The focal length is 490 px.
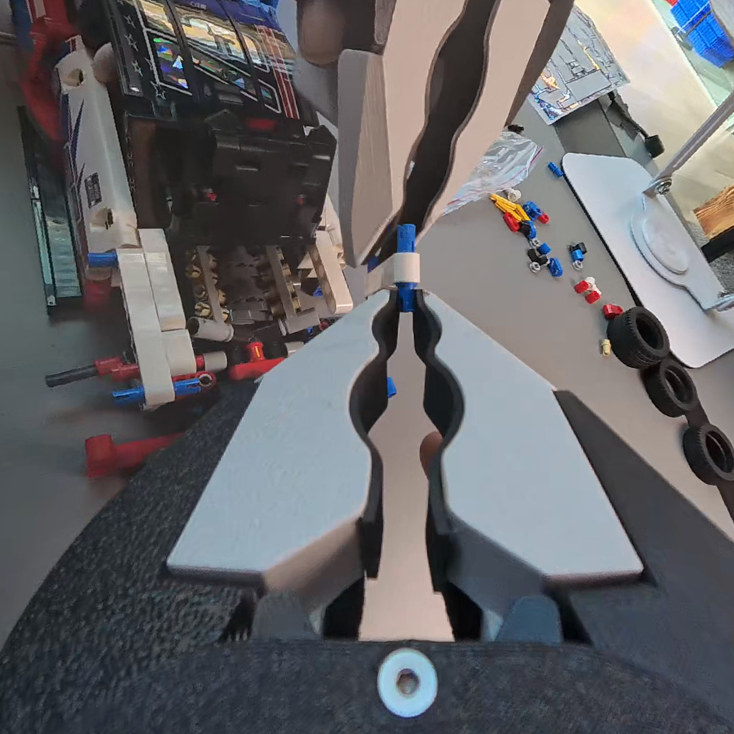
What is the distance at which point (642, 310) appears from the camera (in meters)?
0.349

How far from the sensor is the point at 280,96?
19.6cm

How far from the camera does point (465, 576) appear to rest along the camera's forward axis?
7.6cm

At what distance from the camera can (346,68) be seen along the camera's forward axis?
13.1 centimetres

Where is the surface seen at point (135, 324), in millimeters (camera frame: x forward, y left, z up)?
(160, 72, 14)

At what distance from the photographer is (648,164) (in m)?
0.528

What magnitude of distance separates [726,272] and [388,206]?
8.994 ft

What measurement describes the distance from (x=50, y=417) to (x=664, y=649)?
0.636 ft

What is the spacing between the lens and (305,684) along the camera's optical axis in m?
0.052

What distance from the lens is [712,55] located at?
3.849 metres

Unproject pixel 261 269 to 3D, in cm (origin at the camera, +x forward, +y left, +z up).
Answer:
(20.8, 4.3, 4.2)

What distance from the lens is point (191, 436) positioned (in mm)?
88

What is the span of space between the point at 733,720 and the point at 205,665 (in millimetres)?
54

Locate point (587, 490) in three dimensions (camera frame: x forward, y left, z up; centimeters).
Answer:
(7.3, -3.4, -1.8)

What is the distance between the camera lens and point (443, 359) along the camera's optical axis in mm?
102
